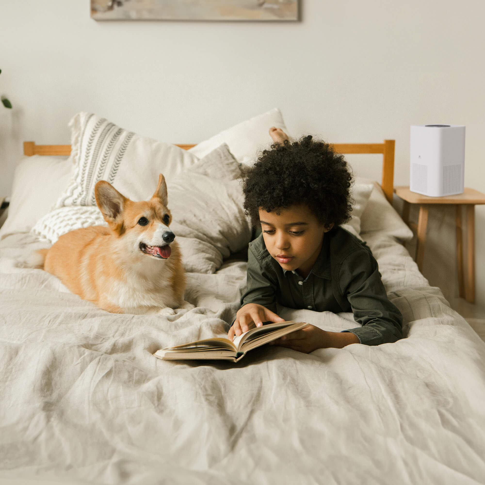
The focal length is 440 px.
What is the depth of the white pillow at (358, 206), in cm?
190.9
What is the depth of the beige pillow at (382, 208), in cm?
201.0
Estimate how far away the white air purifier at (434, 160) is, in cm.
202.5
